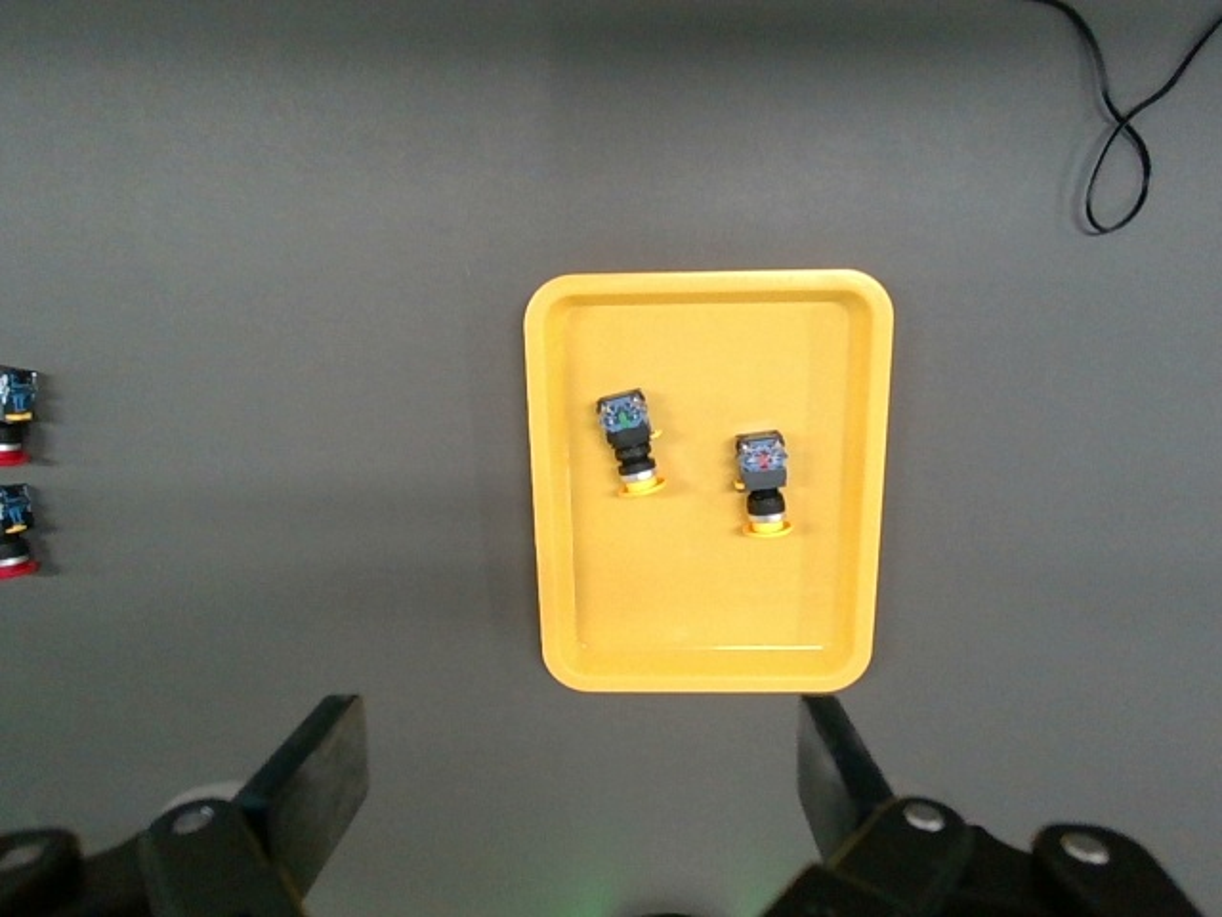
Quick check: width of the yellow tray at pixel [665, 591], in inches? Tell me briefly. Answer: 10.5 inches, roughly.
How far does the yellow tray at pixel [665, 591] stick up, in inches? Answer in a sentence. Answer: It stands 1.2 inches high.
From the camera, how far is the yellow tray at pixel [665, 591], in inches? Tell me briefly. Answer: Close to 24.2 inches.
